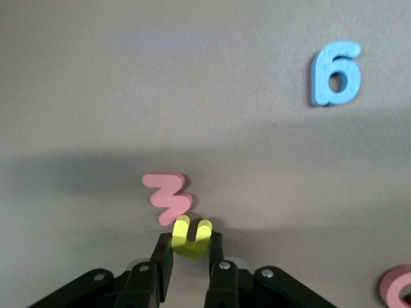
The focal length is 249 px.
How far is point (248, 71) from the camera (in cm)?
14.6
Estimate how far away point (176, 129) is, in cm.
15.7
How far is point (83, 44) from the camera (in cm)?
15.6
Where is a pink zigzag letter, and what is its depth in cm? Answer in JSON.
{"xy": [168, 198], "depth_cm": 15.7}
